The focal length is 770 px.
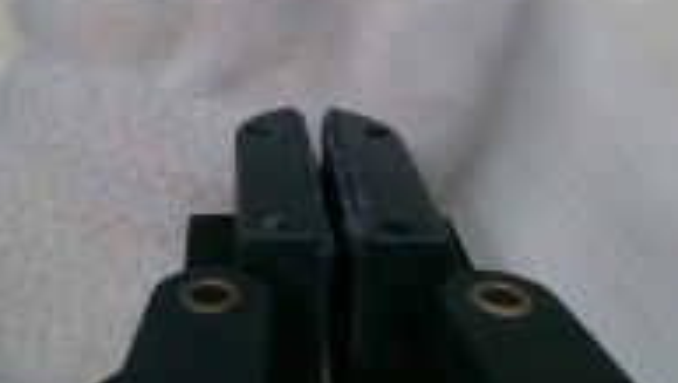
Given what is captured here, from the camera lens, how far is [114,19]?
122 mm

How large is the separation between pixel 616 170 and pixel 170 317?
10.0 cm

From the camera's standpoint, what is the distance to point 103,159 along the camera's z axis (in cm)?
10.9

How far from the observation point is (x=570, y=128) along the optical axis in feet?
0.476

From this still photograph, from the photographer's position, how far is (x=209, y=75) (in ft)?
0.397

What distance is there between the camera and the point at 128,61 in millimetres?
122

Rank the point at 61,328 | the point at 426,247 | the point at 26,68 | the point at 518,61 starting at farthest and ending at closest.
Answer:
1. the point at 518,61
2. the point at 26,68
3. the point at 61,328
4. the point at 426,247

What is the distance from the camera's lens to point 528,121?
145mm

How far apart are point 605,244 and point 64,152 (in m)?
0.091

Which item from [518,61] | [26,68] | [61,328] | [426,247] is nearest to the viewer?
[426,247]

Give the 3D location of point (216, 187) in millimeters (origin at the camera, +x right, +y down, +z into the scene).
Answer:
(-18, -1, 107)

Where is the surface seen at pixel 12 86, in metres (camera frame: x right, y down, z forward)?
(-0.054, -0.017, 0.119)

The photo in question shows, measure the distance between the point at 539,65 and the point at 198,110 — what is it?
0.070m

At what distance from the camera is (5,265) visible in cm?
10.4

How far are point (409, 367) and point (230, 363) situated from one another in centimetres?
2.2

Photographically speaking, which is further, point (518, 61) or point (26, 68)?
point (518, 61)

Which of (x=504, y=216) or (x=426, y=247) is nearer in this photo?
(x=426, y=247)

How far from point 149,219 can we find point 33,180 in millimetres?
20

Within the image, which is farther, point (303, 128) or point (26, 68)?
point (26, 68)

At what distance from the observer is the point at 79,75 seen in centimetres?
11.7

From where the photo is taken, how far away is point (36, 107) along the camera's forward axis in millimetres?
114

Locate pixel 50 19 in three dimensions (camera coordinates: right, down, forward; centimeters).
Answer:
(-4.9, -2.9, 12.3)

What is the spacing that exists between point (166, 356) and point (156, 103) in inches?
2.40
